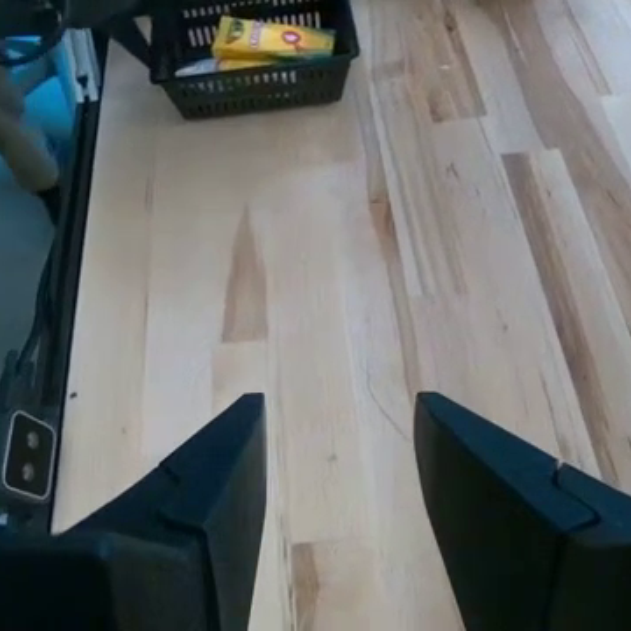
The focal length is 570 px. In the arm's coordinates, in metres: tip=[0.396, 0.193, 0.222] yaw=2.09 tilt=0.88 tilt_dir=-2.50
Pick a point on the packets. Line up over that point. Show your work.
Packets: at (274, 41)
Where the gripper would land: (378, 556)
Offset right in the image ≈ -0.057 m
Offset up in the image ≈ 0.380 m
Image right, in the arm's axes = (cos(yaw), sin(yaw)) = (cos(2.09), sin(2.09)) = (-0.496, 0.868)
Image up, in the arm's axes = (-sin(yaw), cos(yaw)) = (-0.868, -0.496)
Move = offset right × image right + offset up × image up = -0.057 × (-0.496, 0.868) + 0.380 × (-0.868, -0.496) = (-0.302, -0.238) m
Target = tip + move = (0.396, 0.193) + (-0.302, -0.238) = (0.094, -0.045) m
Distance to move = √((-0.302)² + (-0.238)²) = 0.385 m
Lined up before moving (within 0.02 m)? 0.385 ≥ 0.02, so no
